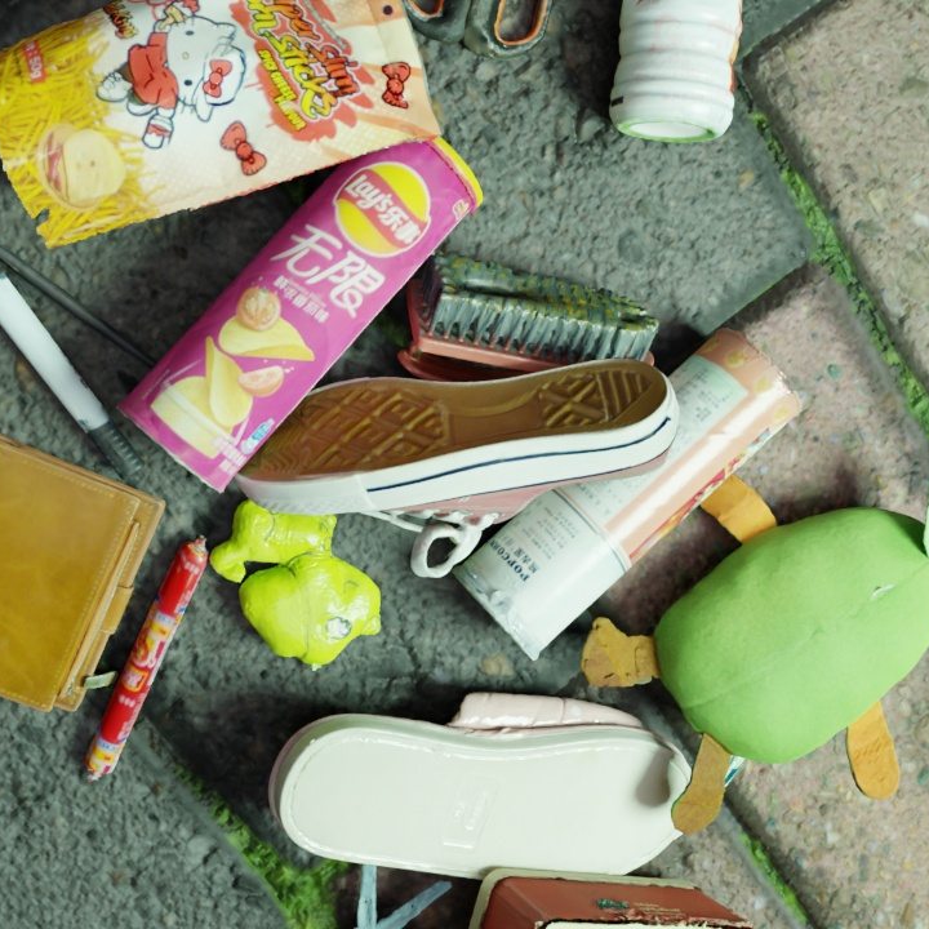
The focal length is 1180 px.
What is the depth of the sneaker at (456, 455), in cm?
64.2
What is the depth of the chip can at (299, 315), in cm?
61.8
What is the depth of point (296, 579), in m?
0.658
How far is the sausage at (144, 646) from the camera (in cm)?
66.5
